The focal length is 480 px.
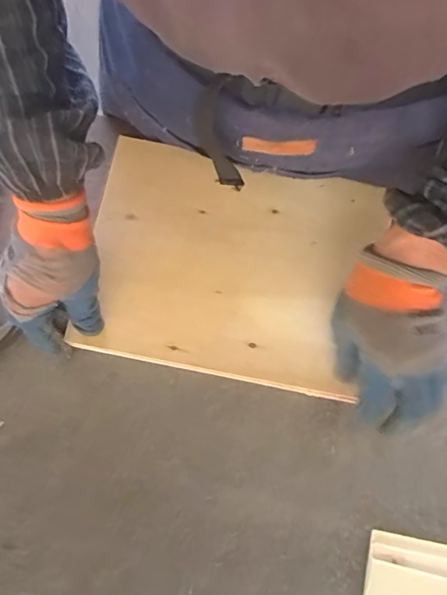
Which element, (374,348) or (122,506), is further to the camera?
(122,506)

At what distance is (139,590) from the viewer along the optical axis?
0.439 m

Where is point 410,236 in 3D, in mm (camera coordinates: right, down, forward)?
(147, -48, 374)

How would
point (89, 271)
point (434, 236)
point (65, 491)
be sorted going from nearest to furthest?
point (434, 236), point (89, 271), point (65, 491)

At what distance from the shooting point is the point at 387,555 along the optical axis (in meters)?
0.442

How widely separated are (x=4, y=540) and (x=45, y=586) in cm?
5.7

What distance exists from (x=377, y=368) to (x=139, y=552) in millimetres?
279

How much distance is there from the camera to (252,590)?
17.20 inches

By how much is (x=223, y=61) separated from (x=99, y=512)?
39.8 cm

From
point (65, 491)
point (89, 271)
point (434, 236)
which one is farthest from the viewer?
point (65, 491)

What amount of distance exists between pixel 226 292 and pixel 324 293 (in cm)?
9.8

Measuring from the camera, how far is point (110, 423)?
469 millimetres

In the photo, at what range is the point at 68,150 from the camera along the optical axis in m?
0.344

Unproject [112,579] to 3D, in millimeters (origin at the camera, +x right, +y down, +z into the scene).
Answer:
(-102, 261, 440)

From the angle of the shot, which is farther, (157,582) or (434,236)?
(157,582)

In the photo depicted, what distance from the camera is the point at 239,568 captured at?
442mm

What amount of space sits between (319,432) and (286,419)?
0.035 metres

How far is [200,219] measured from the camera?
50.2 centimetres

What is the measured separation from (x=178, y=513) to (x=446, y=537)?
0.837 feet

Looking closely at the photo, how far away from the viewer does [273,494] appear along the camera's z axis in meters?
0.457

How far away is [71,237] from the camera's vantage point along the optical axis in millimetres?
386

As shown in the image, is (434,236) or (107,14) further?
(107,14)

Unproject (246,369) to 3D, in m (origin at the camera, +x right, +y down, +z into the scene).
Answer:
(0.022, 0.070, 0.460)
